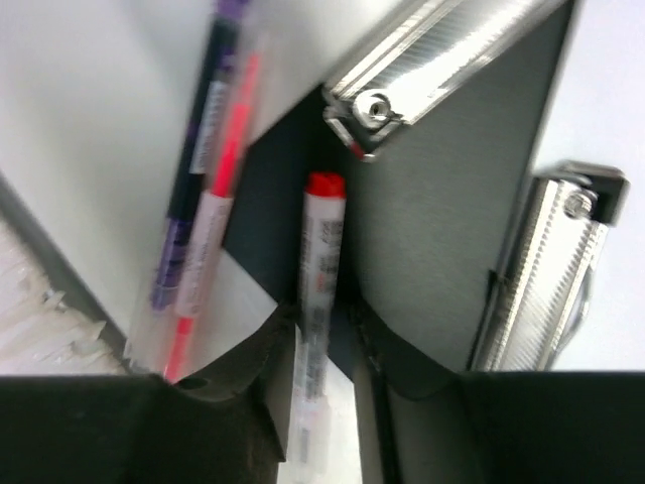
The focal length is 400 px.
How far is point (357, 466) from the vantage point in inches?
6.93

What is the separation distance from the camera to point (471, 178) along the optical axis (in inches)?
5.24

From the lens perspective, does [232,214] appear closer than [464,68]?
No

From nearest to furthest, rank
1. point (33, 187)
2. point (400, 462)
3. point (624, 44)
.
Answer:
1. point (400, 462)
2. point (624, 44)
3. point (33, 187)

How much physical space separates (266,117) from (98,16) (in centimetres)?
6.0

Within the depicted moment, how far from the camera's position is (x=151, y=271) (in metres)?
0.148

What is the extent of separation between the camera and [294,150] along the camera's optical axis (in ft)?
0.435

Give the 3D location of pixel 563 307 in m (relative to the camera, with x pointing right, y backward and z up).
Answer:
(0.087, -0.145, -0.023)

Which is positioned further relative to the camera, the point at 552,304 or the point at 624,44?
the point at 552,304

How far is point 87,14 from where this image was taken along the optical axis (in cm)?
12.2

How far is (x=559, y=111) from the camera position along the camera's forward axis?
0.125m

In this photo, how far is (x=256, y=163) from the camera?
135 mm

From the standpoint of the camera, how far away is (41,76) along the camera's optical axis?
12.9 centimetres

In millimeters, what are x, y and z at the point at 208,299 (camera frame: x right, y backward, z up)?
(-46, -153, -21)

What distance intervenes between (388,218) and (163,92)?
3.37 inches

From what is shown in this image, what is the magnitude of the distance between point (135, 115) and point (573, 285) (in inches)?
6.46

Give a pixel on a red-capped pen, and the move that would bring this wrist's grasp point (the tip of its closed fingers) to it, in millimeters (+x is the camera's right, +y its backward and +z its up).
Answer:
(323, 243), offset (1, 20, 24)

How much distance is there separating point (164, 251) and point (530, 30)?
139mm
